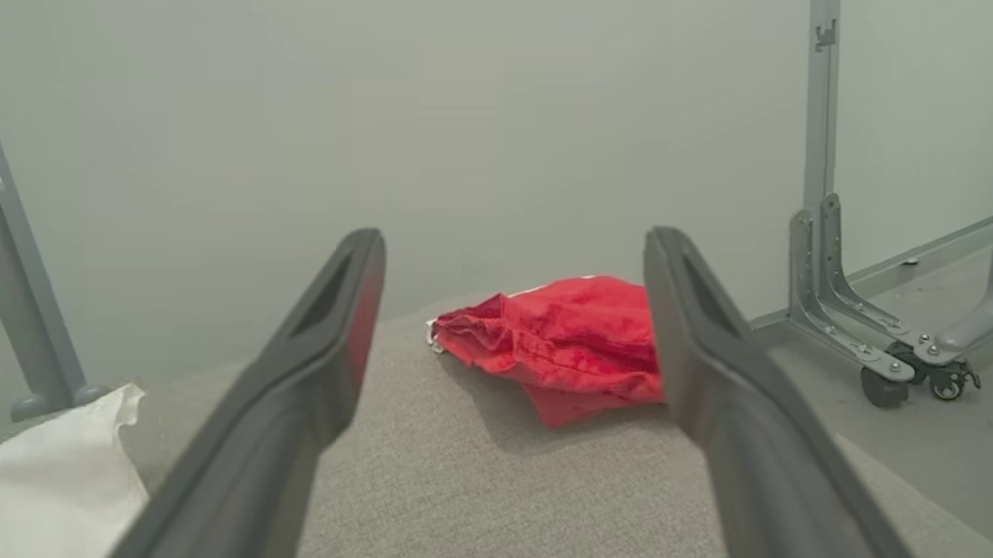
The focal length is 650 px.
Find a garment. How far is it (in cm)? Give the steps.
Location: (558, 335)
Endpoints: (533, 290), (564, 423)
Apparent span = √((564 - 533)² + (423 - 290)²) = 137 px
True span ≈ 7.3 cm
Distance = focal length × true span / apparent span = 650 × 7.3 / 137 = 34.6 cm
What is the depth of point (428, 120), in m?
0.757
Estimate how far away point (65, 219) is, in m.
0.656
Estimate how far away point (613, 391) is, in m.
0.343
